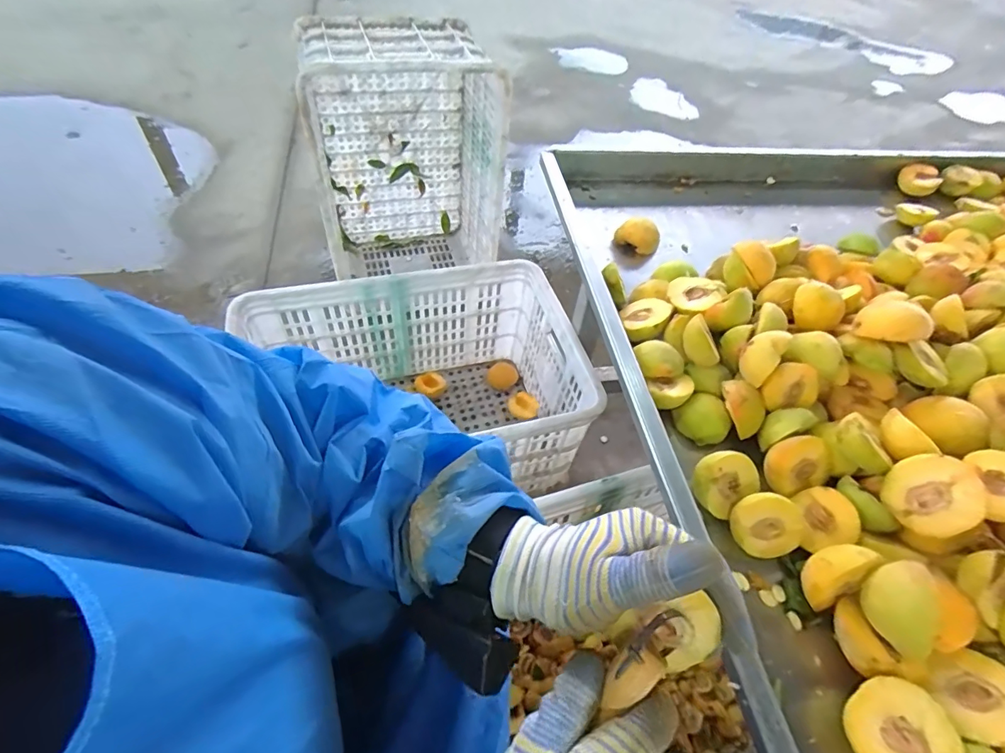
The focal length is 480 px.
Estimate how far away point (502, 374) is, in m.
1.02
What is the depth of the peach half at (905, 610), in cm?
36.9
